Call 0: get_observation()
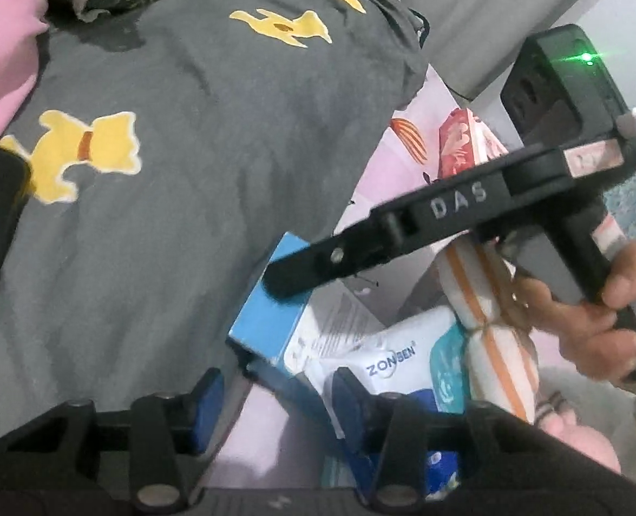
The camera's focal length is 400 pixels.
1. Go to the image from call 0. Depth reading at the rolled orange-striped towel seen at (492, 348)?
around 188 mm
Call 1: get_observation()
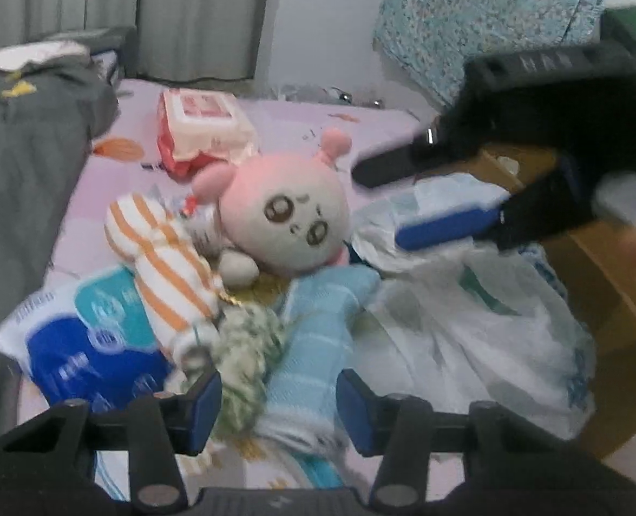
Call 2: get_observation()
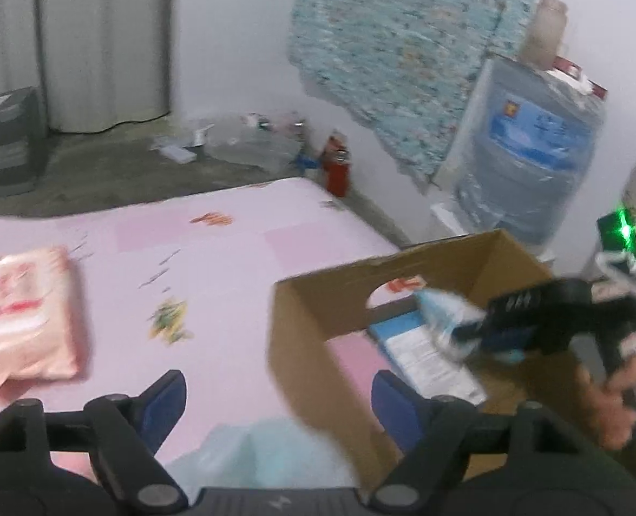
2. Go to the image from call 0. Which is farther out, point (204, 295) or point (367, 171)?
point (367, 171)
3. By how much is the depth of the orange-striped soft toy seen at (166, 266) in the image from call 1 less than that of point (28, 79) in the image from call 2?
1382 mm
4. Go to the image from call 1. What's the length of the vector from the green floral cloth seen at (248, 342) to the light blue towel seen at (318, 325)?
around 54 mm
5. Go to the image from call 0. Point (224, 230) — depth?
around 182 mm
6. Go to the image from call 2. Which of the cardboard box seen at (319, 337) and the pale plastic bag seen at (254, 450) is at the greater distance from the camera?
the cardboard box
